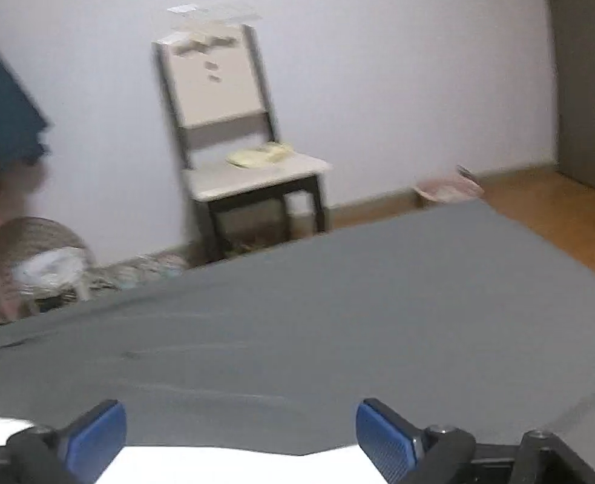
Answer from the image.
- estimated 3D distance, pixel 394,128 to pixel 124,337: 1.68m
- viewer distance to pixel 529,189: 2.23m
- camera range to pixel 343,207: 1.96m
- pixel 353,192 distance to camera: 1.96m
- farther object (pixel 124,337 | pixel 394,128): Pixel 394,128
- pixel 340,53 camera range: 1.73m
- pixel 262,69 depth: 1.67m
